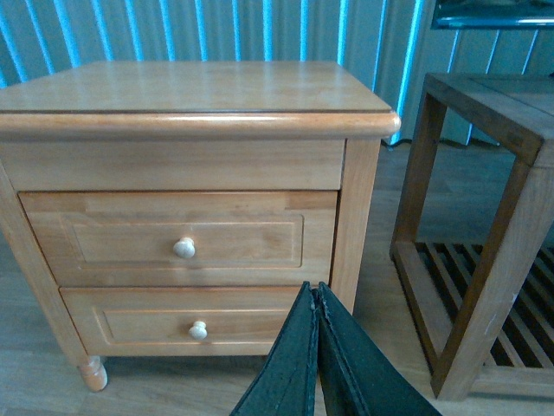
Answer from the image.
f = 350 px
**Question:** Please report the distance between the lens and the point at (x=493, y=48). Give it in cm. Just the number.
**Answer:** 146.9

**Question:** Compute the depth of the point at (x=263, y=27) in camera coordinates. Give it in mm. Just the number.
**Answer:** 1431

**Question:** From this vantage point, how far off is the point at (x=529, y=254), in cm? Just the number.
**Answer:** 42.6

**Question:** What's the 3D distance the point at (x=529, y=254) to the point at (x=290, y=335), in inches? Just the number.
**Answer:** 18.5

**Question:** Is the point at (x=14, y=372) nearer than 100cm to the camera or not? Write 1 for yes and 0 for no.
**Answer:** 1

